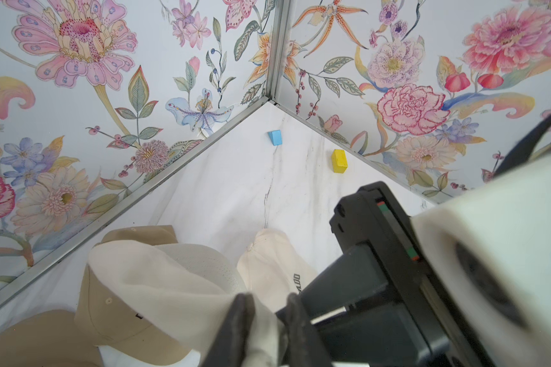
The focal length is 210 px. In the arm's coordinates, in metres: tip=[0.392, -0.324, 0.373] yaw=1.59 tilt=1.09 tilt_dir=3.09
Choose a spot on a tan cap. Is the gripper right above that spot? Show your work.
Tan cap: pixel (42, 350)
Where the gripper would land: (267, 307)
Gap right in the image ≈ -0.302 m
Gap up in the image ≈ -0.015 m
Image right, in the arm's axes = (cos(yaw), sin(yaw)) = (cos(1.59), sin(1.59)) = (-0.019, 1.000)
Image up, in the arm's axes = (-sin(yaw), cos(yaw)) = (-1.000, -0.019)
Move = gap right · image right + gap up · image up = -0.302 · (-0.019, 1.000) + (-0.015) · (-1.000, -0.019) = (0.021, -0.302) m
New position = tip + move = (0.392, -0.324) + (0.021, -0.302) = (0.413, -0.626) m
Length of the move = √(0.021² + (-0.302)²) = 0.303 m
Lined up (within 0.02 m)? 0.303 ≥ 0.02, so no
